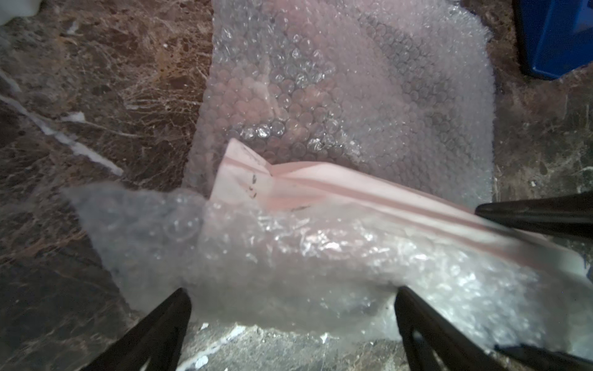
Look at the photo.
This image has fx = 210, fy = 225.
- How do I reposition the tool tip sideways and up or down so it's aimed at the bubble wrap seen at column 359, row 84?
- 6.2 cm right / 7.6 cm up.
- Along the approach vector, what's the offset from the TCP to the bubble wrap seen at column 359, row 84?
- 14.4 cm.
